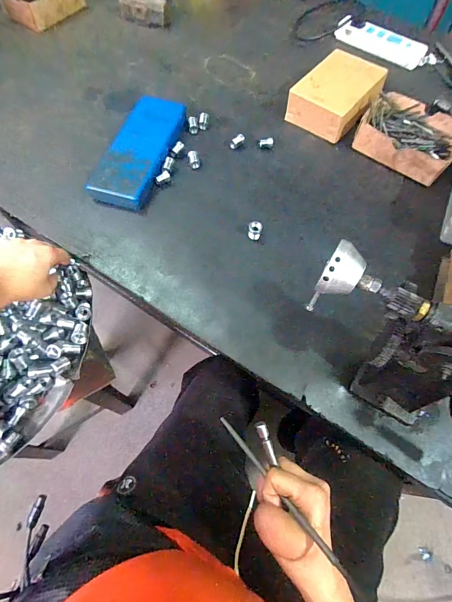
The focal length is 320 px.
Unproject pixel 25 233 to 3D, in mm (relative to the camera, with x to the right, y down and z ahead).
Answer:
(-325, -111, 525)

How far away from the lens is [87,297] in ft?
1.59

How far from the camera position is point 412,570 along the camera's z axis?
2.659 feet

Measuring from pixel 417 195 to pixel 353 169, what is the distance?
116mm

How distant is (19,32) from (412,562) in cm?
158.8

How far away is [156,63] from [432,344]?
0.77 metres

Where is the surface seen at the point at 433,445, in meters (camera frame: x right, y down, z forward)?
(0.251, 0.174, 0.389)

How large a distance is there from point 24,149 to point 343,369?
25.40 inches

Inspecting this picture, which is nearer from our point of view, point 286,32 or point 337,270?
point 337,270

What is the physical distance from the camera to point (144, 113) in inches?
22.92

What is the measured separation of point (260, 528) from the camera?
11.14 inches

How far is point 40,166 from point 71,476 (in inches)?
30.97

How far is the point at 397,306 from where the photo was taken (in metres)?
0.29

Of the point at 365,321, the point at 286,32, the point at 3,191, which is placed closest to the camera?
the point at 365,321

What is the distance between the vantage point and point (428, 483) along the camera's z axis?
0.38 metres

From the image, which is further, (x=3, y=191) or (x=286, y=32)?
(x=286, y=32)

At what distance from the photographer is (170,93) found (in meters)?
0.66

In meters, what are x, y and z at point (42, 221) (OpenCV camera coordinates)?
(-0.300, -0.130, 0.526)

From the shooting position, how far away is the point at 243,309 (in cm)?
46.8

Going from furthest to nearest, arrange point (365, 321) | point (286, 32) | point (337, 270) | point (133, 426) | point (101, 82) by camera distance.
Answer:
point (133, 426) > point (286, 32) > point (101, 82) > point (365, 321) > point (337, 270)

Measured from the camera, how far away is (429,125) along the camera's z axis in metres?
0.61

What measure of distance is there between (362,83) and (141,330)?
2.776 ft
